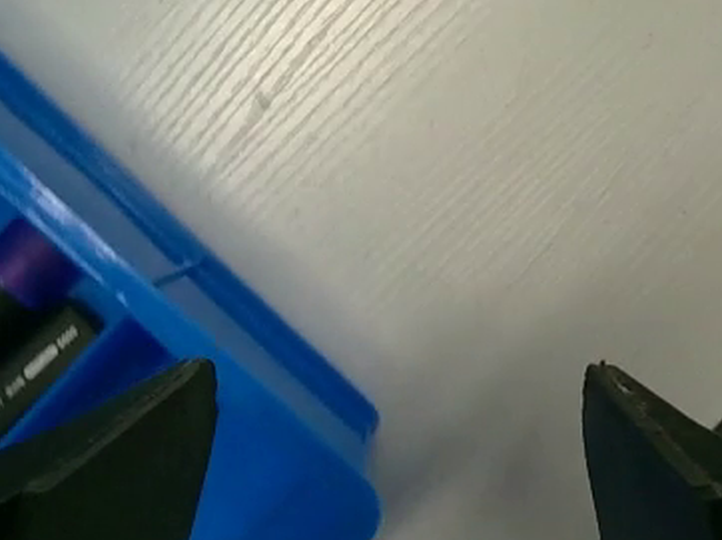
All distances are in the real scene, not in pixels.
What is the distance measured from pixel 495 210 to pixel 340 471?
0.380 feet

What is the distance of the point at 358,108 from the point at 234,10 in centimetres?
5.4

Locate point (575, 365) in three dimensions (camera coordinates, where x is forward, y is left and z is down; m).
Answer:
(0.281, -0.079, 0.035)

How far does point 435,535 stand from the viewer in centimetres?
29.1

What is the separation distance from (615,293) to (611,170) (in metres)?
0.044

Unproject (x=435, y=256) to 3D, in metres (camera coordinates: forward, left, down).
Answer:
(0.280, -0.027, -0.005)

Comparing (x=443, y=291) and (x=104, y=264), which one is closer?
(x=104, y=264)

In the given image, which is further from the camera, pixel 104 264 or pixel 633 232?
pixel 633 232

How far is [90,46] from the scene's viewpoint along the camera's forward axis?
0.280m

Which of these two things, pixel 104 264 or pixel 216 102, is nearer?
pixel 104 264

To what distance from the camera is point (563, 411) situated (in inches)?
11.15

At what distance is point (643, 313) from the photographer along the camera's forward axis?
27.7 cm

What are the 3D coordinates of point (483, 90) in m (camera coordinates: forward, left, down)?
(0.272, -0.043, -0.062)

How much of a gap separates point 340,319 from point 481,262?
55 mm

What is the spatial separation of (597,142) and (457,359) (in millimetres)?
92

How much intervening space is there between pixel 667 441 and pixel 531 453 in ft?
0.639

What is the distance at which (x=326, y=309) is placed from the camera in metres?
0.285

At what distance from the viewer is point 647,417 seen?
109 millimetres

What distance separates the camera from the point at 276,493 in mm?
291

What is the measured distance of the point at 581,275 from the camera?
277mm

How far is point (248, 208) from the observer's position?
0.282 m
